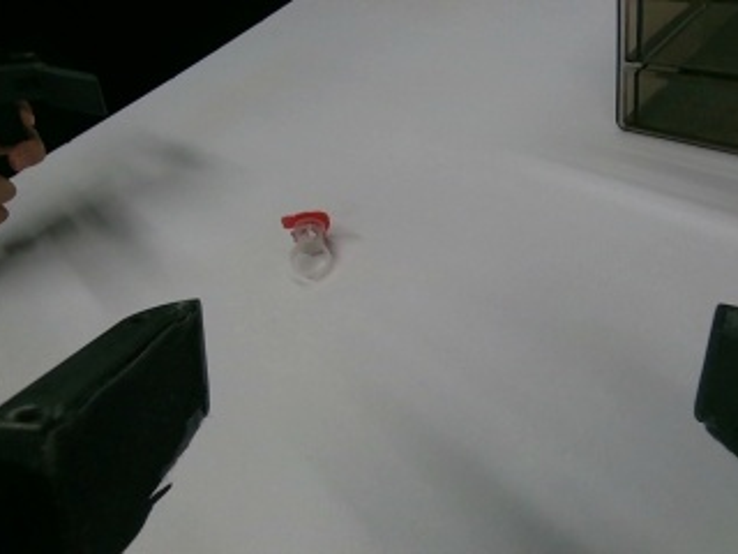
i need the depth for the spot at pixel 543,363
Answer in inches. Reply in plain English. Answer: Somewhere near 7.1 inches.
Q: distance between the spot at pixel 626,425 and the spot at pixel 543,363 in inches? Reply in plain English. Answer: ~1.4 inches
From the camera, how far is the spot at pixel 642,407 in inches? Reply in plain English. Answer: It's roughly 6.2 inches from the lens.
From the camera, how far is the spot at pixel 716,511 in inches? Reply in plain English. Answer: I'd say 5.2 inches.
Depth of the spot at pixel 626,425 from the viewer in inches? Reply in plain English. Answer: It's 6.1 inches away.
